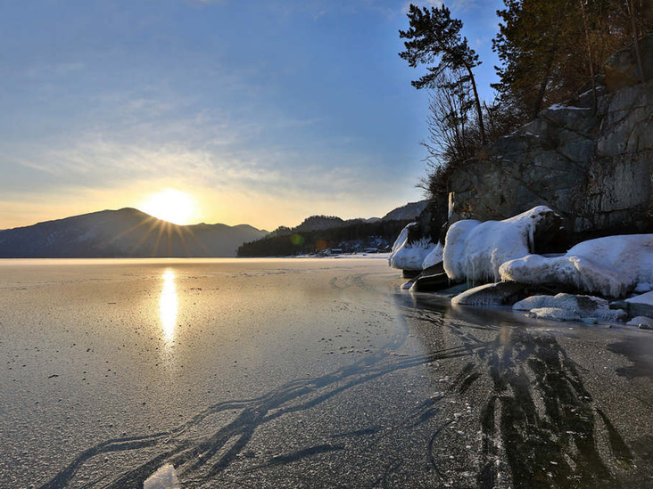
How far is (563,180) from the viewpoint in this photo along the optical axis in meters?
12.7

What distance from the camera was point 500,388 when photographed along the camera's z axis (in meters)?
3.21

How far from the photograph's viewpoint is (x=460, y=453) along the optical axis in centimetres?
211

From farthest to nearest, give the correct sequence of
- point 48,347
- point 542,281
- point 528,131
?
point 528,131 > point 542,281 > point 48,347

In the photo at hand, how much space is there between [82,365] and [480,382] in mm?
4437

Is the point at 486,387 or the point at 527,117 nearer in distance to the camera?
the point at 486,387

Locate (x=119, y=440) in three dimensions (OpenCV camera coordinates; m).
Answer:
(-1.41, 1.34, 2.32)

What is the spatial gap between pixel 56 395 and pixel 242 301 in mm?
6306

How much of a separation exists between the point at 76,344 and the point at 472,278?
33.5ft

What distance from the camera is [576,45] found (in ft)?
53.9

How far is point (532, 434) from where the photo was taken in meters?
2.35

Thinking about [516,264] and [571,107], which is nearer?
[516,264]

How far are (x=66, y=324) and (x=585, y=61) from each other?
2174cm

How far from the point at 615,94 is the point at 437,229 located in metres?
8.87

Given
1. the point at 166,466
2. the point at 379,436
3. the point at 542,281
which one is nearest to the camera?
the point at 166,466

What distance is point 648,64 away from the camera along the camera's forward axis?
37.1 feet

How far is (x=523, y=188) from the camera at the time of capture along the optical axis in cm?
1372

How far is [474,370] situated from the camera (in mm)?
3777

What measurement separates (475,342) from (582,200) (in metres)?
10.3

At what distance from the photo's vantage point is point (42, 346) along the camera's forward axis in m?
4.81

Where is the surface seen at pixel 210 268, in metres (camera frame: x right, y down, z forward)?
(-9.78, 2.09, 29.04)

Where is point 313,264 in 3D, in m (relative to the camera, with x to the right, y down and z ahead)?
(-1.34, 2.15, 36.31)

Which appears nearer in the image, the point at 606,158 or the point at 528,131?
the point at 606,158
